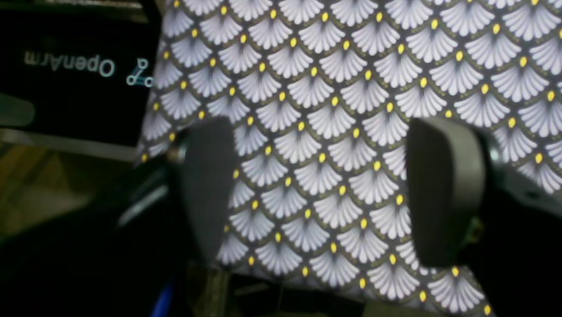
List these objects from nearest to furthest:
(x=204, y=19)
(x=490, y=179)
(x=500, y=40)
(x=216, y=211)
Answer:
(x=490, y=179), (x=216, y=211), (x=500, y=40), (x=204, y=19)

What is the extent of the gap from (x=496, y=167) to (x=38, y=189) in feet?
4.446

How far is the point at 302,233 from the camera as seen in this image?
0.805 ft

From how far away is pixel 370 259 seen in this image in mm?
231

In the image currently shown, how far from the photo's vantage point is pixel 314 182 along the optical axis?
24.6 cm

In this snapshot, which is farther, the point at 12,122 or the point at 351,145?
the point at 12,122

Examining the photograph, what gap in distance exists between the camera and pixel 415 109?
229mm

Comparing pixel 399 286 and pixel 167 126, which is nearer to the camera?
pixel 399 286

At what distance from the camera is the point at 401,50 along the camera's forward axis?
0.767 ft

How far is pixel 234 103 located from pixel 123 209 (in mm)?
200

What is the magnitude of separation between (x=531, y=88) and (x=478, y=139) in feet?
0.589

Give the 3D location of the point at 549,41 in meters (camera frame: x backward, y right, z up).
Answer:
(-0.206, 0.172, 0.075)

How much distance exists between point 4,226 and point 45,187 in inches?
7.53

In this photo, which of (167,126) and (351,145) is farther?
(167,126)

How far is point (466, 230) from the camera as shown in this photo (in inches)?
3.01

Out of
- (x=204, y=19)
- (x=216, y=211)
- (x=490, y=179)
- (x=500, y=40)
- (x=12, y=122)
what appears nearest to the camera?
(x=490, y=179)

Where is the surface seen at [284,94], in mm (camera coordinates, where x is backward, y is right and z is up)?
(-257, 4, 46)

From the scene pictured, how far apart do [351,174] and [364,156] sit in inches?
0.60

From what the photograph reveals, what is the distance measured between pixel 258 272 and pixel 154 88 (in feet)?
0.527

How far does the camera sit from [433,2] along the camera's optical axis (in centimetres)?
23.0

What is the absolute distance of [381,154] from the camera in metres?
0.234

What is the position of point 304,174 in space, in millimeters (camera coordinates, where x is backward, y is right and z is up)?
(-248, 17, -11)

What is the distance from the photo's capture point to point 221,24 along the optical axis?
273 mm
